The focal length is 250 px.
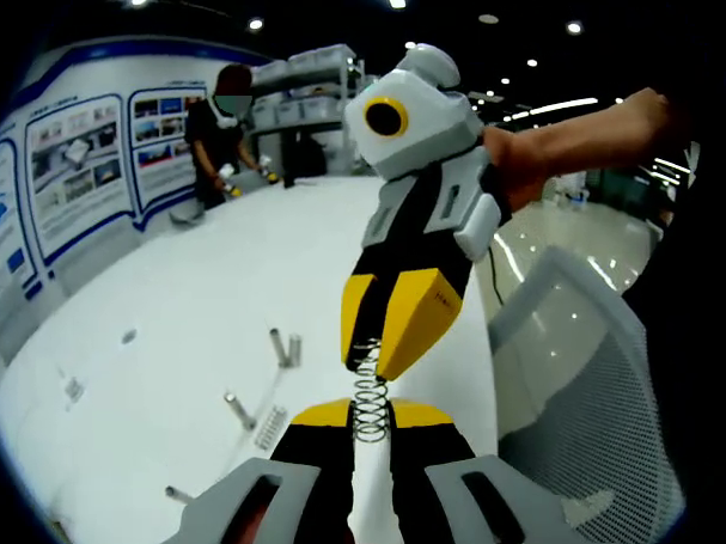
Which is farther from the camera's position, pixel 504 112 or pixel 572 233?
pixel 504 112

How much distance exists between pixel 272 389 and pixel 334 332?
0.123 meters

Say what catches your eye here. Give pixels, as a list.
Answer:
- wire spring [368,399]

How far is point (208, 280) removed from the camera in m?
0.487

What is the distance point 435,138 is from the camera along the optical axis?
0.416 ft

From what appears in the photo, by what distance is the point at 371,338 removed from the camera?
0.117 metres

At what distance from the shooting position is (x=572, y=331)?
21.3cm

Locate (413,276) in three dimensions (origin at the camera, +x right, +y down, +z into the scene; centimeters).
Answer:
(2.1, 0.2, 10.4)

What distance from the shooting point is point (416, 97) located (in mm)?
114

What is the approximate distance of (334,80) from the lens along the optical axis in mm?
2105

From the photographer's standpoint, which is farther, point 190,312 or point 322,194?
point 322,194

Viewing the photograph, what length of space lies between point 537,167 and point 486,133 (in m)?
0.053

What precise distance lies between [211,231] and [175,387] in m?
0.693

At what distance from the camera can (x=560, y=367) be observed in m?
0.212

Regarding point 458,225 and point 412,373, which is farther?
point 412,373

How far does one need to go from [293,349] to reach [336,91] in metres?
3.784

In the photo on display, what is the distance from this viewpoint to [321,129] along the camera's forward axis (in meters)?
2.279

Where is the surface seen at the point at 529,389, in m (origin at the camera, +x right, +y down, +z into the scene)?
(0.206, 0.143, 0.240)
